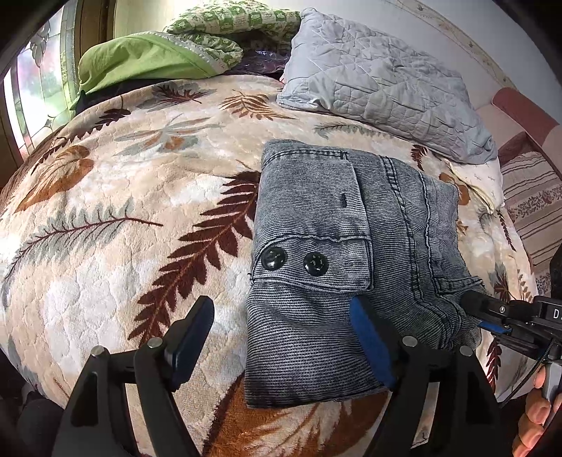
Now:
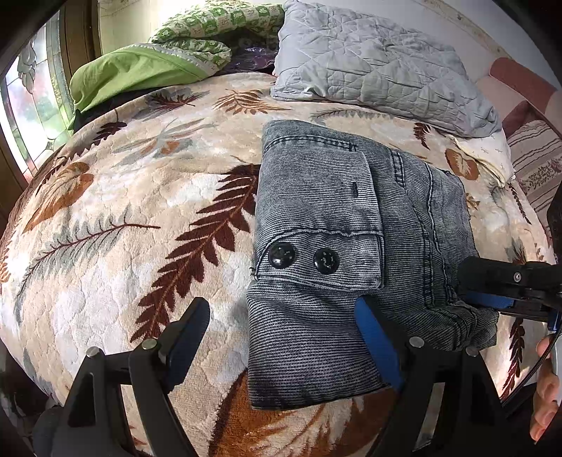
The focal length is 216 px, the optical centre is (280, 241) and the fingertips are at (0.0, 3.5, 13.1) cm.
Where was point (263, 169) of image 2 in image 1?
[261, 182]
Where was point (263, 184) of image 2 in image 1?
[261, 196]
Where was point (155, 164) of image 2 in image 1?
[160, 159]
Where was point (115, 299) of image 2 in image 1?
[112, 294]
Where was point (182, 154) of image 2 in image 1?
[187, 152]
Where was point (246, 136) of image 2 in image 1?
[251, 141]
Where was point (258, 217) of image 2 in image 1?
[255, 226]
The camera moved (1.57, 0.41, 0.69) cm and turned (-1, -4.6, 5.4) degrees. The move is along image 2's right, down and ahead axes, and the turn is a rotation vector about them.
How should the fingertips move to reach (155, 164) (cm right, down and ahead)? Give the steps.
Same point in image 1: (160, 159)
Lens distortion: large, but it mostly cancels out here
Corrected for the turn = (160, 159) rotated by (1, 4.6, -5.4) degrees = (174, 169)
Disparity in x = 174 - 155 = 19 px
Pixels from centre = 174 - 280 = -106 px
Depth = (focal length · move right - pixels from centre · move ahead) / disparity = (216 · 1.57 - (-106) · 0.69) / 19 = (339.12 - (-73.14)) / 19 = 412.26 / 19 = 21.7 cm
Right of the camera ≈ -15.1 cm
Down from the camera ≈ -9.4 cm
From the fingertips = (right, down, depth) - fingertips = (-15.1, -9.4, 21.7) - (0.0, 3.5, 13.1) = (-15.1, -12.9, 8.6) cm
If I closed now, would that point be between the fingertips? no
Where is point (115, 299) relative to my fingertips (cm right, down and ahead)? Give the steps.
Same point in image 1: (112, 294)
Lens distortion: too large to triangulate
Depth by eye ≈ 12.6 cm
Right of the camera ≈ -12.7 cm
Down from the camera ≈ 4.4 cm
From the fingertips = (right, down, depth) - fingertips = (-12.7, 4.4, 12.6) - (0.0, 3.5, 13.1) = (-12.7, 0.9, -0.5) cm
If I closed now, would that point be between the fingertips? no
